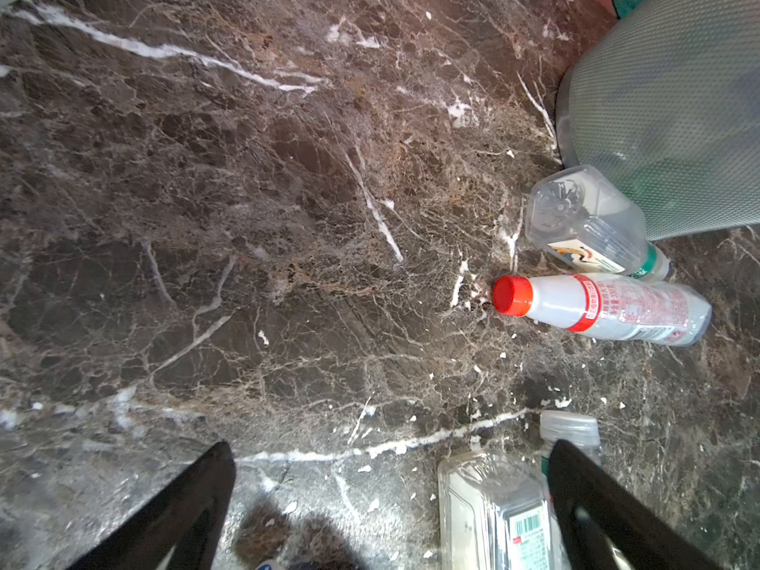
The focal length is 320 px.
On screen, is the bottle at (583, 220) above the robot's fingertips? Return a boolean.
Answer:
True.
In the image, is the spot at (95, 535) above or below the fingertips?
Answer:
In the image, the spot at (95, 535) is below the fingertips.
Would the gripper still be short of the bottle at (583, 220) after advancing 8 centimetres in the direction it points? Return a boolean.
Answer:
True
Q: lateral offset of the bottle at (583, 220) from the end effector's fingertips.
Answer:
15.4 centimetres to the right, roughly.
